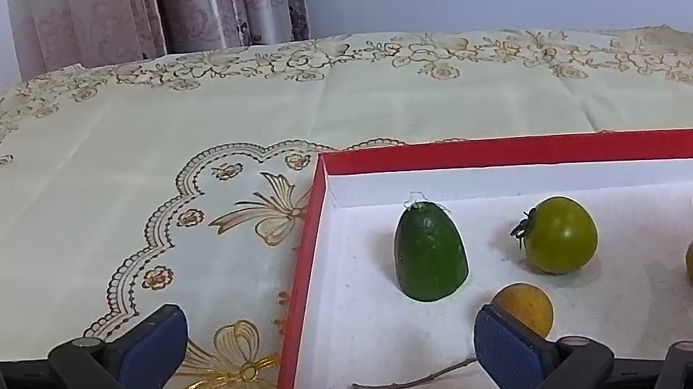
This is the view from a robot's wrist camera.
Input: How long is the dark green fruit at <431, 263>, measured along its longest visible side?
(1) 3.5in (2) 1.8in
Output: (2)
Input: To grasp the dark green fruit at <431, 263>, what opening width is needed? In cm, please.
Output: 3.0cm.
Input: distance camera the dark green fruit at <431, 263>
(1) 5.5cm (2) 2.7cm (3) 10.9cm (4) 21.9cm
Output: (4)
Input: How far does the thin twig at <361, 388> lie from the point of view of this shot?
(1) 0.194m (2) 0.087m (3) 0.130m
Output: (1)
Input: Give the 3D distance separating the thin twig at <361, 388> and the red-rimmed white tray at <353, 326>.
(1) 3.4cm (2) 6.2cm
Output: (1)
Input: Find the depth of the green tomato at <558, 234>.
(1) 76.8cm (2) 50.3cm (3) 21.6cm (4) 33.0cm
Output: (3)
